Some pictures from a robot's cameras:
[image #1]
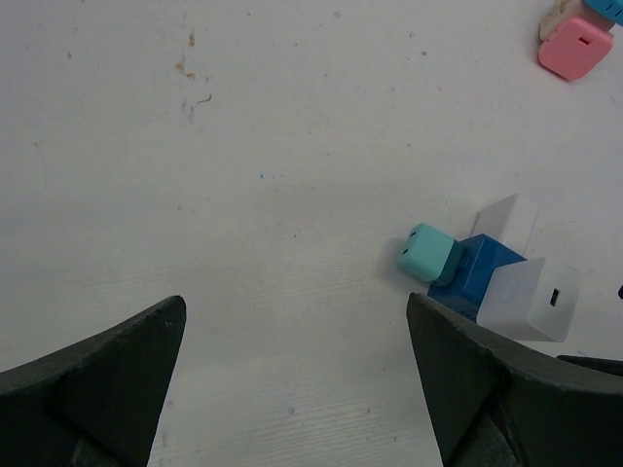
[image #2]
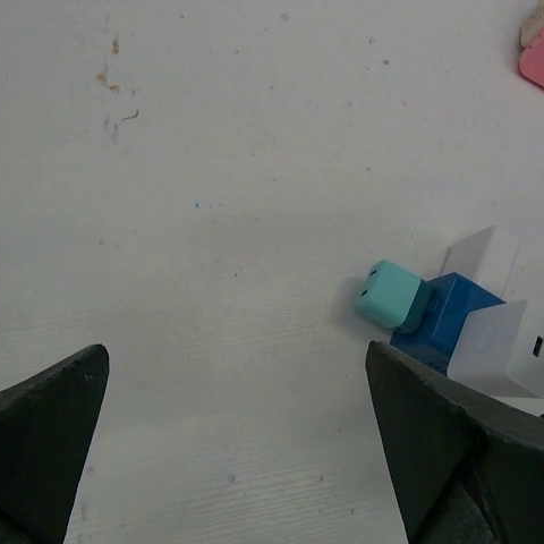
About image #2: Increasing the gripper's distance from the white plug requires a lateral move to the left.
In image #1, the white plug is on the right.
